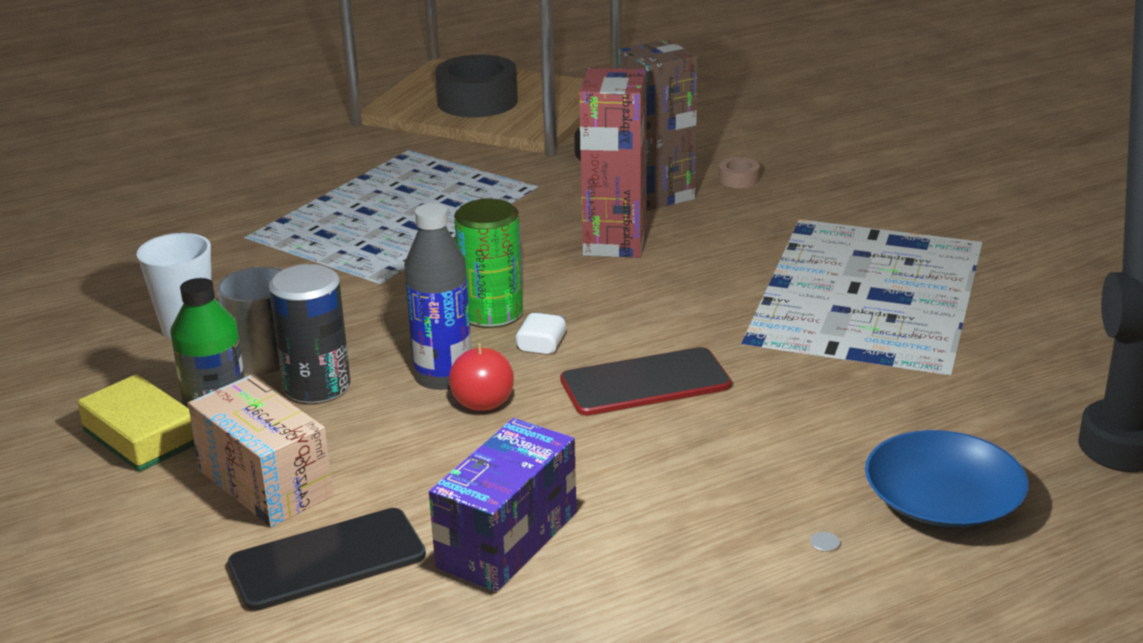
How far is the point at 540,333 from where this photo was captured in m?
1.558

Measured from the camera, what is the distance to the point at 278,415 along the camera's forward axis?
1.347 metres

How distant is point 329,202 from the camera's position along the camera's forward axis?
1889 mm

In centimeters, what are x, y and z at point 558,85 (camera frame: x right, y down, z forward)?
(-1.9, -33.0, 216.7)

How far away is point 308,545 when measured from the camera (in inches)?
51.01

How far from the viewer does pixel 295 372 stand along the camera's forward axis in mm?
1479

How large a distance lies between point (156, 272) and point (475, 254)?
32.1 cm

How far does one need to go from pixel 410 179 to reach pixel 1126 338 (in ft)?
3.060

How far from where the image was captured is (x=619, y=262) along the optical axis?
1738mm

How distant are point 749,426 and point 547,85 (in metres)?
0.663

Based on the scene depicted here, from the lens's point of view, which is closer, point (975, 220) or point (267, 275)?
point (267, 275)

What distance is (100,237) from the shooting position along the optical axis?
1821 mm

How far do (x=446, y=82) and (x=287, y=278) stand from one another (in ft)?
2.193

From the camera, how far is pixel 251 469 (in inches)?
51.82

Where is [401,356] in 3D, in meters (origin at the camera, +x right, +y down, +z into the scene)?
(-0.173, 0.035, 1.573)

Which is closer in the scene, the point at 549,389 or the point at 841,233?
the point at 549,389

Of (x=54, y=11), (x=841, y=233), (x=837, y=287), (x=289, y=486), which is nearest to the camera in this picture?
(x=289, y=486)

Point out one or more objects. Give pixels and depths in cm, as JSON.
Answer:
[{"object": "box", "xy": [261, 450], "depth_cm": 130.2}, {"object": "phone", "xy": [325, 558], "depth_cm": 128.0}]
